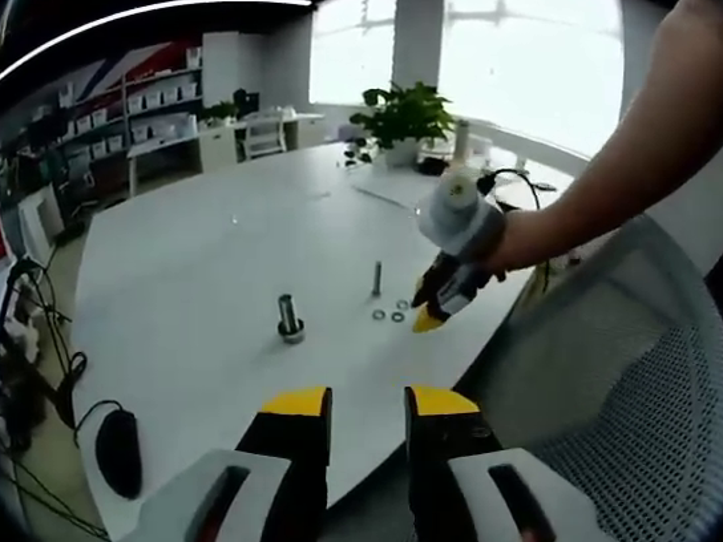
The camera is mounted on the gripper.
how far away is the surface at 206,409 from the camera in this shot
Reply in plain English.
Maybe 26 cm.
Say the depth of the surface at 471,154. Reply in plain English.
Looks like 141 cm.
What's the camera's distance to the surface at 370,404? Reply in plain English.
The camera is 29 cm from the surface at 370,404.
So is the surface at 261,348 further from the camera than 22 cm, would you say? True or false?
True
